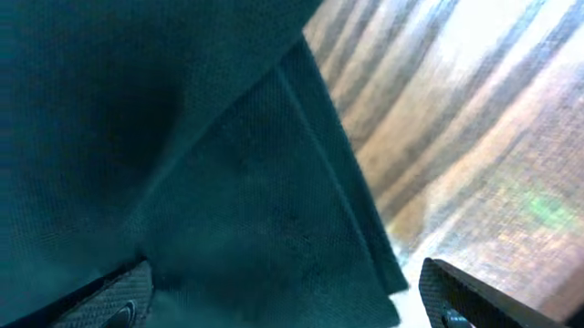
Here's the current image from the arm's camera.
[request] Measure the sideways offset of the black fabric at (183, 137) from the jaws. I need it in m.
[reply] Something like 0.027 m left.
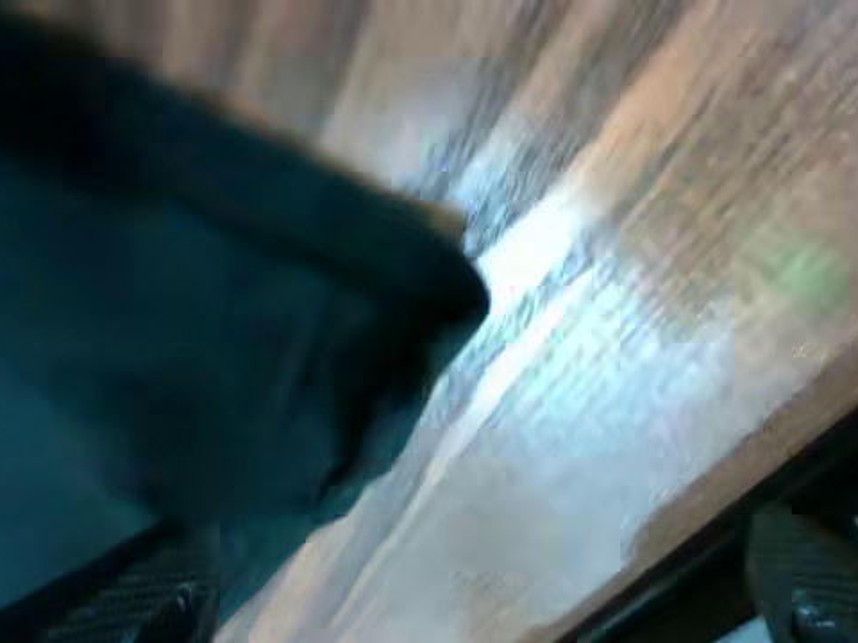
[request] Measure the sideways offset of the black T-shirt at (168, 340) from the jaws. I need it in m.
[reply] Something like 0.045 m left.
